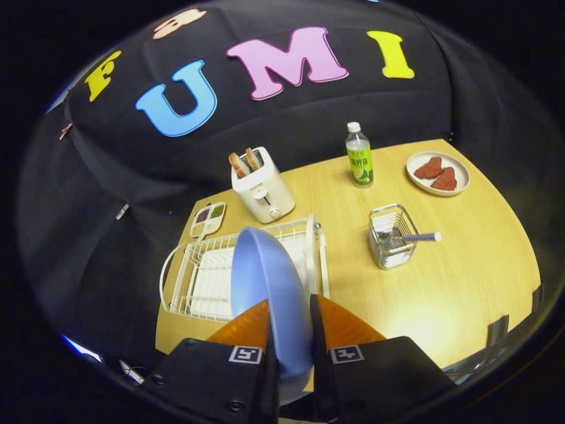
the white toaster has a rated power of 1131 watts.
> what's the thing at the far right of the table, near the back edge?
it's a pale round plate with two reddish-brown pieces that look like meat on it.
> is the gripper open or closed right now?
closed around a blue dish
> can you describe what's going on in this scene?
a gripper with orange and black fingers is holding a blue dish over a white wire rack on a light wooden table. around it are a toaster with bread in it, a bottle with a green label, a small wire basket, a divided tray and a plate of food. behind the table is a black cloth backdrop with big colorful letters on it.
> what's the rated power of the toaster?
the toaster is rated at 1131 watts.
> How do the white boxy toaster located at (x=263, y=188) and the small divided tray located at (x=208, y=219) compare, which is closer to the camera?
The white boxy toaster.
